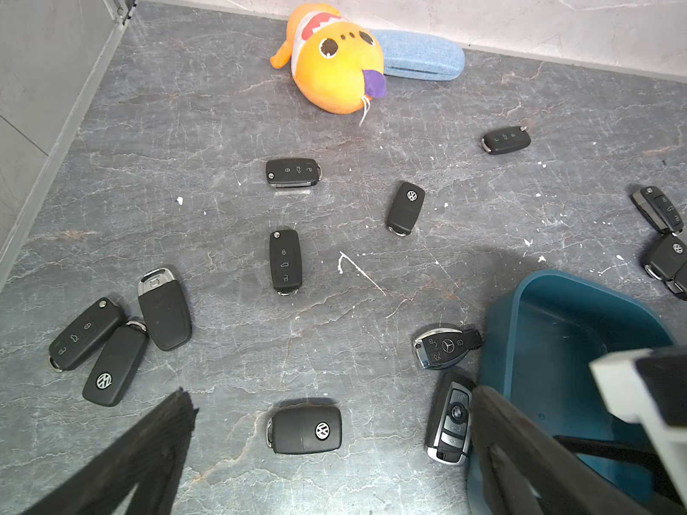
Q: What's the depth to the BMW key located at 451,418 in inches? Just the number.
A: 11.2
Q: Depth of the VW key located at 305,429 from the viewer in inches? Just the number.
A: 10.5
Q: Which is the more distant of the point at 200,246 and the point at 432,495?
A: point at 200,246
Q: Estimate how far from the lens the point at 302,367 is. [inches] Just the number.
A: 11.7
Q: For this photo, is the point at 304,141 or the point at 603,497 closer to the camera?
A: point at 603,497
Q: Can you tell how far the point at 205,147 is from the camera in inches? Just the number.
A: 14.4
